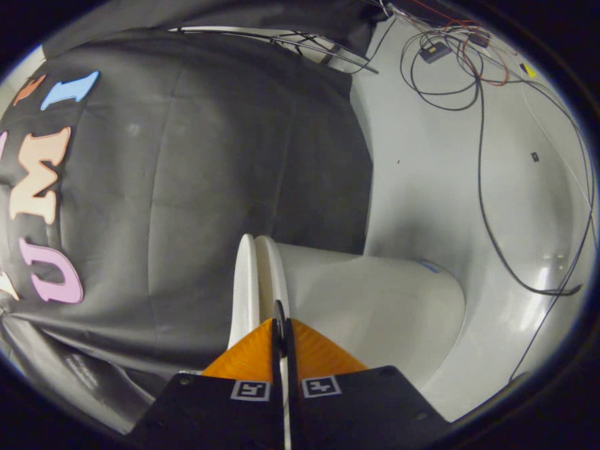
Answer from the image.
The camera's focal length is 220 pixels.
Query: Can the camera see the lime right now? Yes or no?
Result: No
Query: Please give distance of the spot at (238, 143) from the black cloth wall at pixel (196, 179). I need it in inches.
Result: I get 5.9 inches.
Query: how far is it the spot at (123, 214) to the spot at (190, 205)
I need it in inches.
Result: Straight line: 8.3 inches.
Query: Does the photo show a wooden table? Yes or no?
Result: No
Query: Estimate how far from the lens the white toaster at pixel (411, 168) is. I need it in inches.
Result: I can't find the white toaster in this picture.
